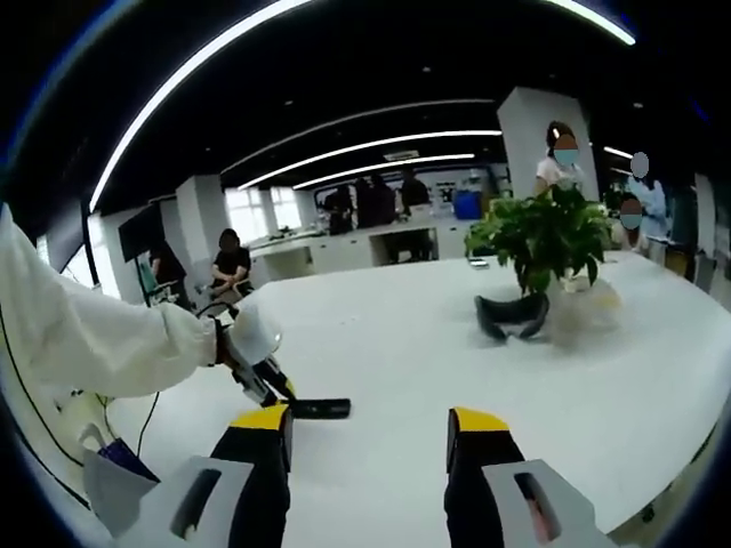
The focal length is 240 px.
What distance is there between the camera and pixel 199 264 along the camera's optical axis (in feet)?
9.77

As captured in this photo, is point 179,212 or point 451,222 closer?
point 451,222

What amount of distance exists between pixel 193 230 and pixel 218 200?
0.69 metres

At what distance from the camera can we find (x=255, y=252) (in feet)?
10.61

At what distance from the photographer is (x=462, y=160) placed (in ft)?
13.11

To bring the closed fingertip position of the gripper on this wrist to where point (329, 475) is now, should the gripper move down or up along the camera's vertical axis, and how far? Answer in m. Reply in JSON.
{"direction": "down", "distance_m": 0.191}

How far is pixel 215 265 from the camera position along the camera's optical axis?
6.888 feet

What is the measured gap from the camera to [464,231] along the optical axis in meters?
2.40

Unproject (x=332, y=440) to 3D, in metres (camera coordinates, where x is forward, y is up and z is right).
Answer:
(0.316, -0.224, -0.053)

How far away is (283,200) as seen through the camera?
4.48 metres

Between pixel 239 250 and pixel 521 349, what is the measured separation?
2405 mm

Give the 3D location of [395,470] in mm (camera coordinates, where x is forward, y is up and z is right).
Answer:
(250, -231, 36)

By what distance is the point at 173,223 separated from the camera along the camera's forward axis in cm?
318.3

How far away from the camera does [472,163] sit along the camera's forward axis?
396.2 cm

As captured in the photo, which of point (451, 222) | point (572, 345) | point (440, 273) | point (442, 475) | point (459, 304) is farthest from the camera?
point (451, 222)

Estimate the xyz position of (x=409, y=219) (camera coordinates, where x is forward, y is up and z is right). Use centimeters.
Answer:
(312.6, 98.8, 56.2)

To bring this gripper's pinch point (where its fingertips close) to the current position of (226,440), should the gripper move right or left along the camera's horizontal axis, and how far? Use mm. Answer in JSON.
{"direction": "left", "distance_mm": 68}

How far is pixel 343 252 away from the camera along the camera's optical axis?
9.173ft

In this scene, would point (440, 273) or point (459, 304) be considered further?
point (440, 273)

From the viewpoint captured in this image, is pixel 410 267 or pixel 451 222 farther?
pixel 451 222

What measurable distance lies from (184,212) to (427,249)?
12.884 ft

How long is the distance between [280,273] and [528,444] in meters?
3.40

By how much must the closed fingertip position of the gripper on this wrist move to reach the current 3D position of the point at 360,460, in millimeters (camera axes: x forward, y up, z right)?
(148, -176, -22)

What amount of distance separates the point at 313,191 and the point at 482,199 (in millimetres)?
3348

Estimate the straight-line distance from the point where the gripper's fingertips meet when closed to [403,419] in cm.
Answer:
25.5

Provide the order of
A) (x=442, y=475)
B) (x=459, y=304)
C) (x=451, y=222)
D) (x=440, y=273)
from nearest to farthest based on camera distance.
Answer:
1. (x=442, y=475)
2. (x=459, y=304)
3. (x=440, y=273)
4. (x=451, y=222)

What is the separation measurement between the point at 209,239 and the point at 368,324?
3.77 meters
